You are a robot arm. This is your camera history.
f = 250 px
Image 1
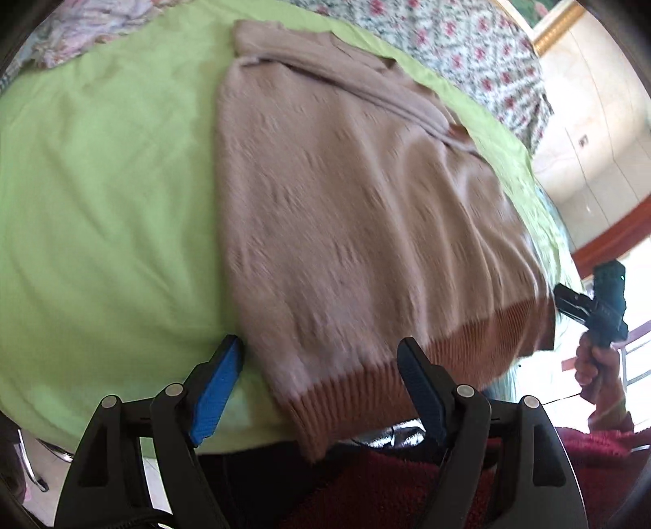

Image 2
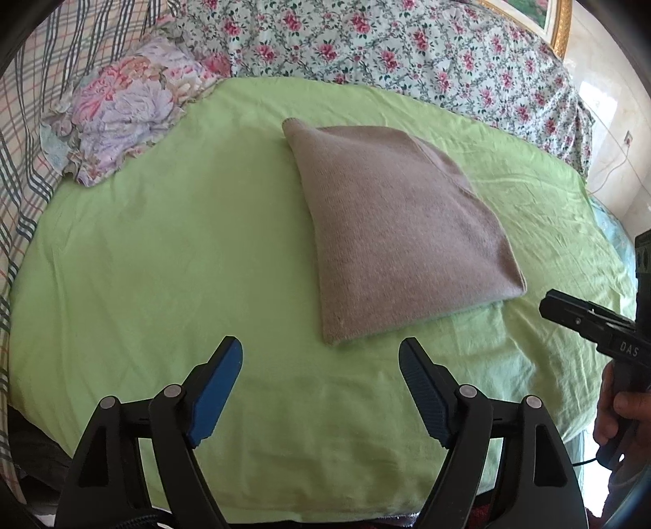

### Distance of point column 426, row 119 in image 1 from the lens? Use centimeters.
I'd estimate 31.5 centimeters.

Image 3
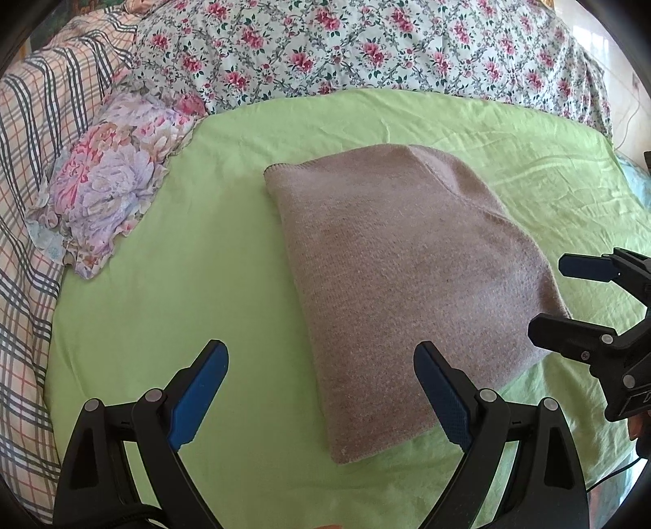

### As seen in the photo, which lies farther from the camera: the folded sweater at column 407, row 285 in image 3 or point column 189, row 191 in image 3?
Looks like point column 189, row 191 in image 3.

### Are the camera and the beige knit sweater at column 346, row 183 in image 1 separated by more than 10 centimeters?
yes

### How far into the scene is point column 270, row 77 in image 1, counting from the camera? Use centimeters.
Roughly 19.6 centimeters.

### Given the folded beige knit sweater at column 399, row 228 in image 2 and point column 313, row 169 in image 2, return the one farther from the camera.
point column 313, row 169 in image 2

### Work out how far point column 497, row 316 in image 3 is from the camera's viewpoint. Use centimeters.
Maybe 15.9 centimeters.

